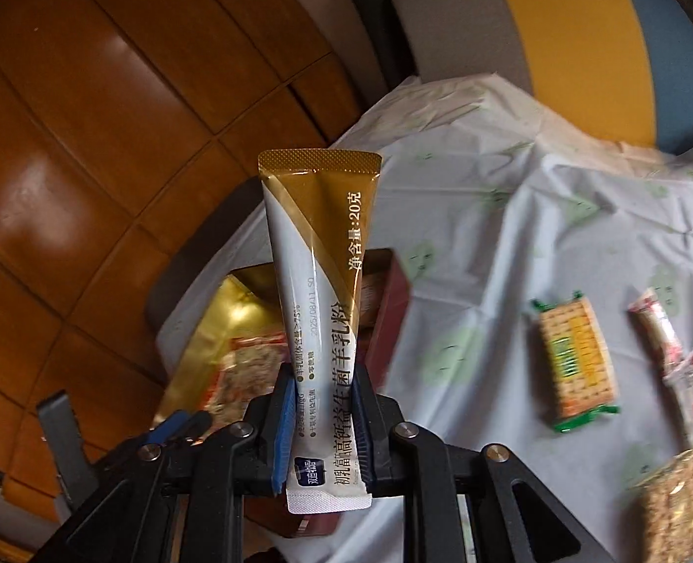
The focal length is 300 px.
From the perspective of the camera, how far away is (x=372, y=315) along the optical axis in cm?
28.8

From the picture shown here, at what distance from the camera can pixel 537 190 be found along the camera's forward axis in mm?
286

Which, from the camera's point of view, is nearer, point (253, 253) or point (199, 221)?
point (253, 253)

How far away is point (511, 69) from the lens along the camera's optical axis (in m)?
0.594

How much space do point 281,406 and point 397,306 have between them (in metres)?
0.204

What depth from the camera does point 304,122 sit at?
111.7cm

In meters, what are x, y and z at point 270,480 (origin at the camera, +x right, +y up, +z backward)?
(-0.018, -0.049, -0.060)

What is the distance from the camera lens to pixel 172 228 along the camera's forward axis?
0.840 meters

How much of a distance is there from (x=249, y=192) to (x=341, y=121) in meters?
0.695

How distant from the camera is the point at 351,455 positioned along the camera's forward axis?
104 mm

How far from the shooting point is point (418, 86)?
73.8cm

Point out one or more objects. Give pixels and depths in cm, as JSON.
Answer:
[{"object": "gold-and-white powder sachet", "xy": [321, 262], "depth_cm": 9.0}, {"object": "white plastic cloth", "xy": [501, 222], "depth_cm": 29.3}]

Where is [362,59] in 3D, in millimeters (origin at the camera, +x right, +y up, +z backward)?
(93, 1019, -1119)

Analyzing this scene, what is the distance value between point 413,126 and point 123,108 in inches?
33.02

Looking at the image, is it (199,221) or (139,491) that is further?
(199,221)

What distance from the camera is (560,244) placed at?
0.823ft

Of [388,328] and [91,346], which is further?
[91,346]

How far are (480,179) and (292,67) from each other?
1.061 metres
